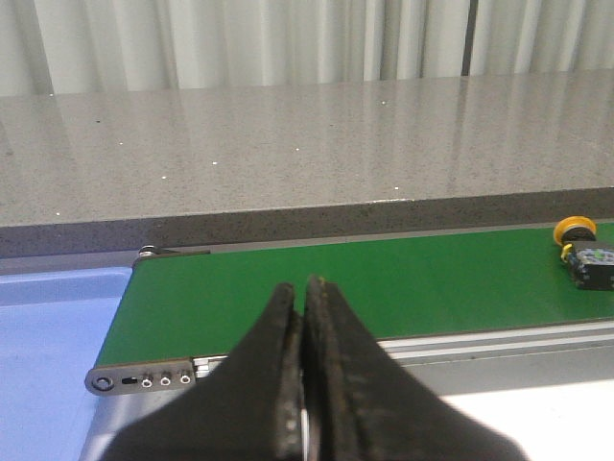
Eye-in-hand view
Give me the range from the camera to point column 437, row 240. 50.4 cm.
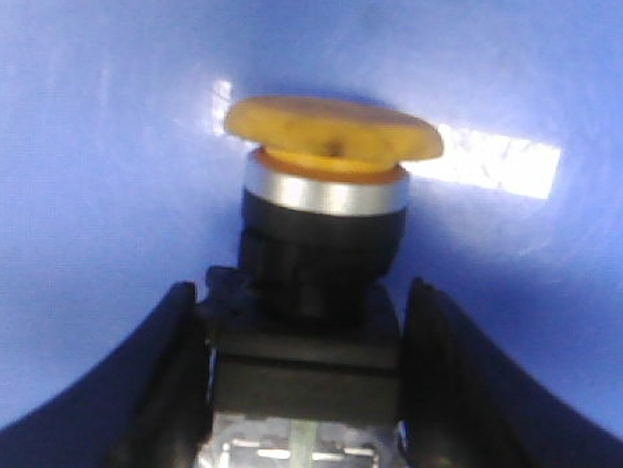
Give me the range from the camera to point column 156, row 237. 15.4 cm.
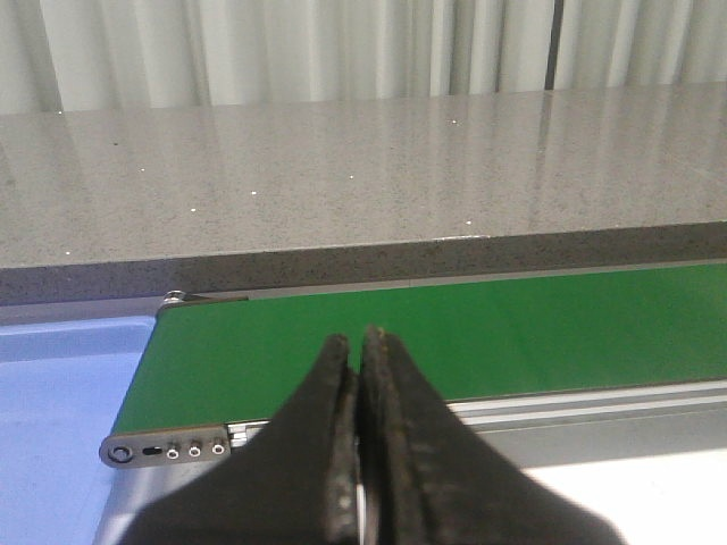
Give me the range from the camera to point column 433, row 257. 54.7 cm.
